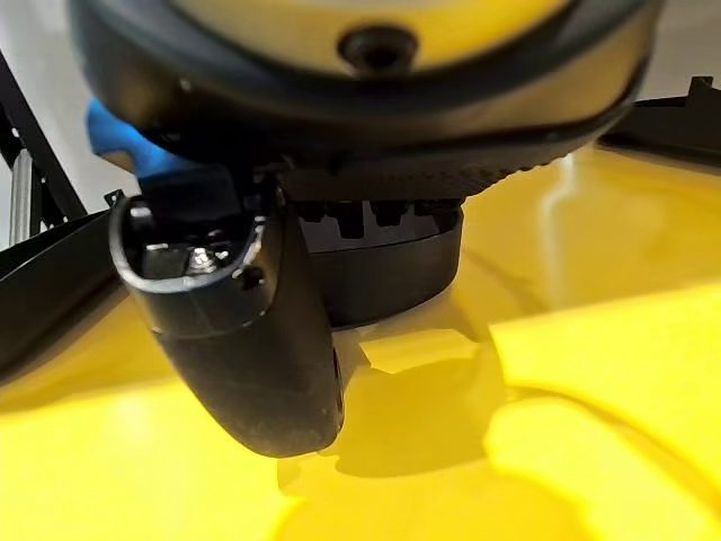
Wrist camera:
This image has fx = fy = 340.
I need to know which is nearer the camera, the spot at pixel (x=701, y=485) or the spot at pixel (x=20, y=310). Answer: The spot at pixel (x=701, y=485).
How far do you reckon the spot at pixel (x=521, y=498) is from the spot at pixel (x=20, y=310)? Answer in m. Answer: About 0.248 m.
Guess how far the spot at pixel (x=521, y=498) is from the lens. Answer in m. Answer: About 0.083 m.
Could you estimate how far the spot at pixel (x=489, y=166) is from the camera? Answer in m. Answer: About 0.062 m.
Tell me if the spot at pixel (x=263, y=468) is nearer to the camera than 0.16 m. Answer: Yes.
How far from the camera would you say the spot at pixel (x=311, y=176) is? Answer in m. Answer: About 0.062 m.
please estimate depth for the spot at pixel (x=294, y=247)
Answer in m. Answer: About 0.060 m.
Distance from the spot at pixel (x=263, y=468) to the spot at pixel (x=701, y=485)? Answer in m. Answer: About 0.110 m.
